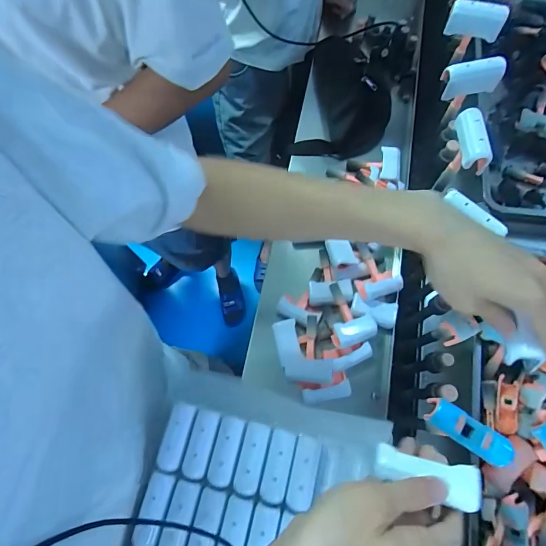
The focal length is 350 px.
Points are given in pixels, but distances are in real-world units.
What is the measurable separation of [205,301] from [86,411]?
4.233 feet

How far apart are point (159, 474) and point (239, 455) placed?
10.0 centimetres

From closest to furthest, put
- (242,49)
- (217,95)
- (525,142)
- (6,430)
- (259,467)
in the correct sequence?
(6,430), (259,467), (525,142), (242,49), (217,95)

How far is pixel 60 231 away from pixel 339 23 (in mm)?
946

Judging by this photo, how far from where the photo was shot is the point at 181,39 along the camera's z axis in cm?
42.6

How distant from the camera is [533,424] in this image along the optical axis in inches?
19.81

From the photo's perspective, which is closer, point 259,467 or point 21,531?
point 21,531

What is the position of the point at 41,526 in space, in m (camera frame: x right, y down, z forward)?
(-0.186, 0.204, 0.283)

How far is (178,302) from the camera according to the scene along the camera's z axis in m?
1.60

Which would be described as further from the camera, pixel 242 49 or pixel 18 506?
pixel 242 49

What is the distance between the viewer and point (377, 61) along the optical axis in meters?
0.83

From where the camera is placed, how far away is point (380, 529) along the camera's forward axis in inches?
9.24

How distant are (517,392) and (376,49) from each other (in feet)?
2.52

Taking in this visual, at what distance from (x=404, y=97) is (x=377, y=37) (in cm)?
16.3

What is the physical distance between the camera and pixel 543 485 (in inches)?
18.91

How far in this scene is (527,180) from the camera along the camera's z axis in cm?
70.9

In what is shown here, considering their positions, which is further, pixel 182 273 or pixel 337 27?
pixel 182 273

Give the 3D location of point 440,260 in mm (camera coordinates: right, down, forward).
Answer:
(141, -11, 297)

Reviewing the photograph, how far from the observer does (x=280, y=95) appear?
941 mm

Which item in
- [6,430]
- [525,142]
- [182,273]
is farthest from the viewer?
[182,273]

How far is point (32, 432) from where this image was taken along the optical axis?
10.50 inches

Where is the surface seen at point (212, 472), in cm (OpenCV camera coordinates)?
(-7.2, 23.6, 41.6)

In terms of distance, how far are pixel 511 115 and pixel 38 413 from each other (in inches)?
37.38
